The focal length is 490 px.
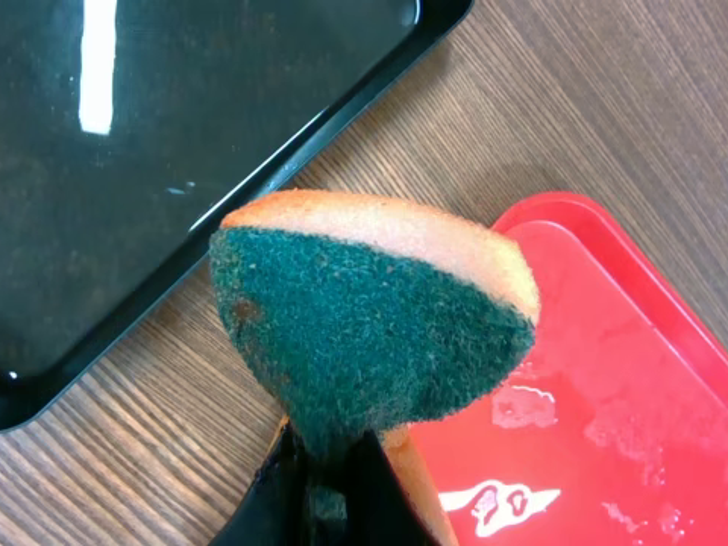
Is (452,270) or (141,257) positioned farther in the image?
(141,257)

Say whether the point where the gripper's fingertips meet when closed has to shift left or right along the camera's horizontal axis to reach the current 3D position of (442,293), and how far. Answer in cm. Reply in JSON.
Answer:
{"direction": "right", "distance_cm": 1.9}

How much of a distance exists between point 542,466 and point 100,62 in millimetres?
305

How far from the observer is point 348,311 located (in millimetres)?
73

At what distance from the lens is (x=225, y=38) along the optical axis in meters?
0.21

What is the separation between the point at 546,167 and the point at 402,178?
82mm

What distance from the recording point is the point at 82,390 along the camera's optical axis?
21.0 centimetres

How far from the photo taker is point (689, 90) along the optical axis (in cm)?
29.0

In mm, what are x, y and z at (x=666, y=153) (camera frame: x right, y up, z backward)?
(172, 68, -291)

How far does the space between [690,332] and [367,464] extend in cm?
29.6

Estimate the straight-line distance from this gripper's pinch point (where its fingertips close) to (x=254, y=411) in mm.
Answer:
152

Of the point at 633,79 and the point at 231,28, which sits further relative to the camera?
the point at 633,79

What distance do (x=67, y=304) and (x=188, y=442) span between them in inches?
3.32

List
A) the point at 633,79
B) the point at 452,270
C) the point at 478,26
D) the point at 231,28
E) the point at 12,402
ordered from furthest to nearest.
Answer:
the point at 633,79, the point at 478,26, the point at 231,28, the point at 12,402, the point at 452,270

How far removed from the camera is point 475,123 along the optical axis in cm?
25.2

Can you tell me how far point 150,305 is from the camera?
7.28 inches

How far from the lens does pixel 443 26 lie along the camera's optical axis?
0.20 metres

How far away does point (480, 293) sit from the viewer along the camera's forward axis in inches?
2.94

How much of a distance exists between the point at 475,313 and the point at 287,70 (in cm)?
17.9

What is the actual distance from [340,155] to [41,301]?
5.75 inches

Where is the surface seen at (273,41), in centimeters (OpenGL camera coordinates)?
(-4.0, 10.2, -21.4)

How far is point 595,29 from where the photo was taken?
266 millimetres

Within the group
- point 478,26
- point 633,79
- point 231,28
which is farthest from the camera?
point 633,79

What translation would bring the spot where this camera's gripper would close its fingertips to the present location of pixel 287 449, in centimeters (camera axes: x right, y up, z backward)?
(-0.5, 0.6, 1.6)

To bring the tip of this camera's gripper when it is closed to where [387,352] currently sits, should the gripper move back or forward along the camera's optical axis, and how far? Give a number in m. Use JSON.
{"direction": "back", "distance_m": 0.020}

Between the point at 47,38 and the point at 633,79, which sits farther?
the point at 633,79

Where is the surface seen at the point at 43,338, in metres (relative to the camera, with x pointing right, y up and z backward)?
(-0.137, -0.028, -0.199)
